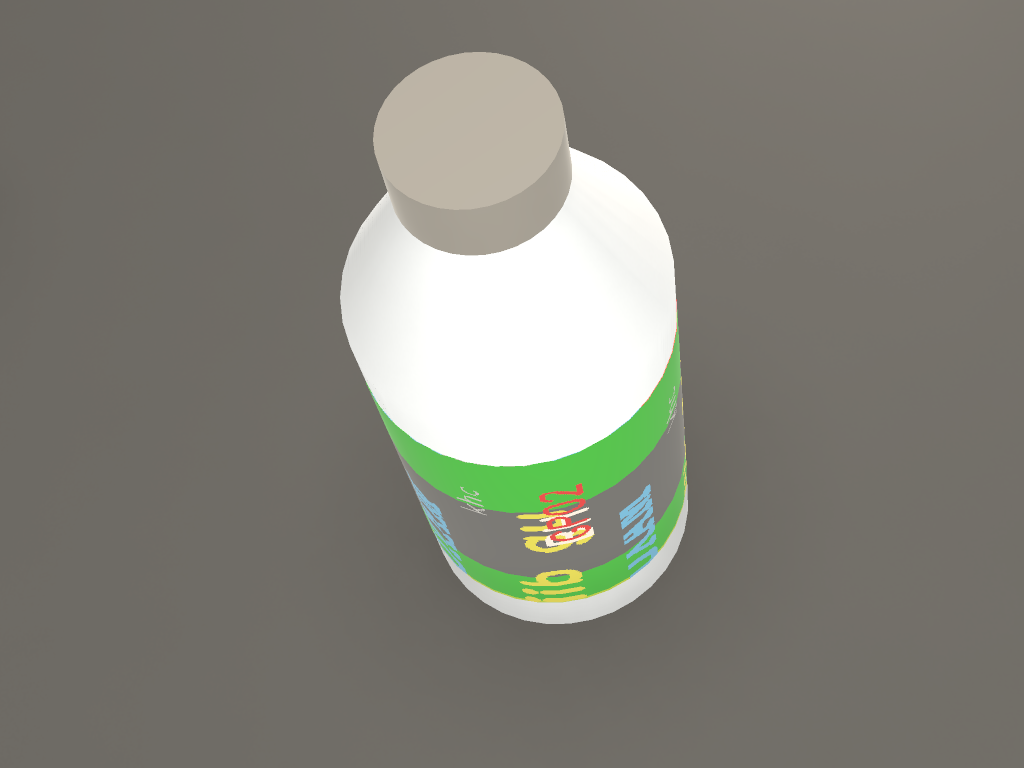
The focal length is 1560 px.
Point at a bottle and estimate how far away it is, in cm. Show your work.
Position in the image: (521, 343)
Edges: (375, 403), (673, 268)
Span in pixels = sqrt((673 - 375)**2 + (403 - 268)**2) = 327 px
Real span ~ 5.9 cm
Distance from the camera = focal length * real span / span in pixels = 1560 * 5.9 / 327 = 28.1 cm
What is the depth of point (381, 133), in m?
0.24
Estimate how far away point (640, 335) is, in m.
0.27
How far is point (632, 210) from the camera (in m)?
0.27
